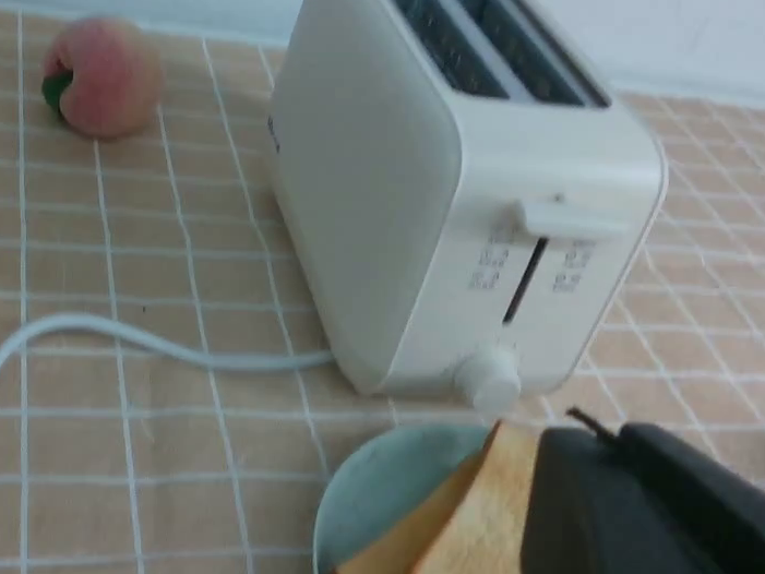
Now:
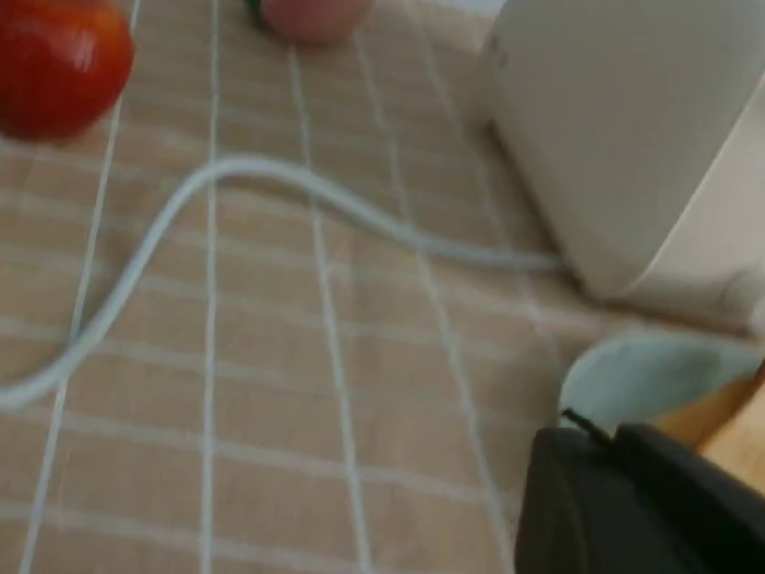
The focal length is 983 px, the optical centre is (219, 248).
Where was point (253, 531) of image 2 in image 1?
out of view
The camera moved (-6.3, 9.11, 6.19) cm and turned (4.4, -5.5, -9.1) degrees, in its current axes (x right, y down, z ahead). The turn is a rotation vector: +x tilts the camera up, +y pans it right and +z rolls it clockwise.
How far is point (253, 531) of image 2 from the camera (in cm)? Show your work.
In image 1: out of view, so can't triangulate
Estimated depth ≈ 29.7 cm
